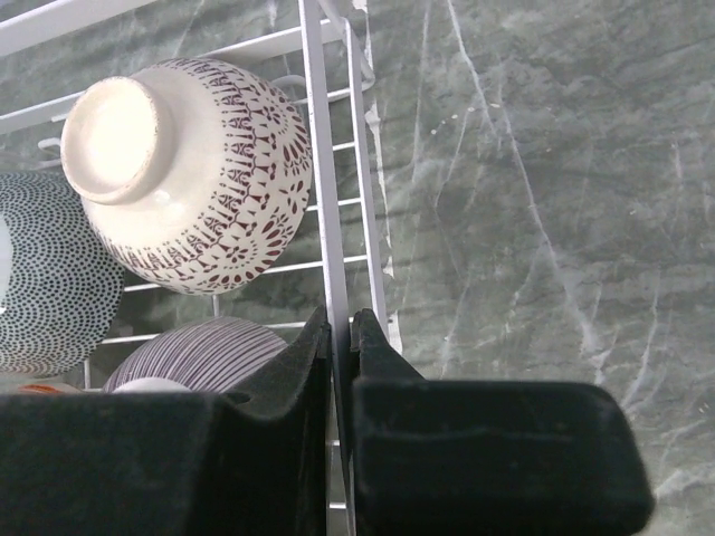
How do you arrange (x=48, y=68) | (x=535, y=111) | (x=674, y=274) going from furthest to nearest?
(x=48, y=68)
(x=535, y=111)
(x=674, y=274)

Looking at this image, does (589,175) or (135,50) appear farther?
(135,50)

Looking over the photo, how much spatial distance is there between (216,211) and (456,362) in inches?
5.28

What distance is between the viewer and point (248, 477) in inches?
2.00

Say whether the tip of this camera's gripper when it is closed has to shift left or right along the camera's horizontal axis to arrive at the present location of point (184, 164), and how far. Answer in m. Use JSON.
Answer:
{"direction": "left", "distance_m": 0.065}

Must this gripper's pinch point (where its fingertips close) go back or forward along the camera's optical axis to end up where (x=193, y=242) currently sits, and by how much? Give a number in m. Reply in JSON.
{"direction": "forward", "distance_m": 0.028}

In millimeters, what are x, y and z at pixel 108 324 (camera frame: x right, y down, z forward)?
(-134, 31, 227)

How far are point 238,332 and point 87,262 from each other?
0.091 metres

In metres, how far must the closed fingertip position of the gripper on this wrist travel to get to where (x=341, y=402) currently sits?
0.035

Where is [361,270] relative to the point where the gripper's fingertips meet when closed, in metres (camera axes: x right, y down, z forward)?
(0.001, -0.014, 0.090)

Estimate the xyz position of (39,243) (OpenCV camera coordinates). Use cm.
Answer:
(-15.2, -1.0, 20.3)

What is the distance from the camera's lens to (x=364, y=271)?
0.782 ft

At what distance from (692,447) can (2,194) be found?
0.334 meters

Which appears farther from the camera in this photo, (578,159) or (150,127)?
(578,159)

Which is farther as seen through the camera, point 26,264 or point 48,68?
point 48,68

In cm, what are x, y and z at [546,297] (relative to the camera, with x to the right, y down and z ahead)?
(8.7, 1.6, 21.0)

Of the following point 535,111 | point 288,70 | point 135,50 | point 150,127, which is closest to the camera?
point 150,127

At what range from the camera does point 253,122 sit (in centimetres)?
17.6

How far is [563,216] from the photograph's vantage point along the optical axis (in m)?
0.211

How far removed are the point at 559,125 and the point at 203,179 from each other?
0.551 ft

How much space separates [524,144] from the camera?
219mm

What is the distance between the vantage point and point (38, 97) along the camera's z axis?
326 mm

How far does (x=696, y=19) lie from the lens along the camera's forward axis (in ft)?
0.660

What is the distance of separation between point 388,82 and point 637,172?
0.135 m

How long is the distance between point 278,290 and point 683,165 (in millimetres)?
211

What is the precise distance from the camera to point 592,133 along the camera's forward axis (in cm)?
21.0

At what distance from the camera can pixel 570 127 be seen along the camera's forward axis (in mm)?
213
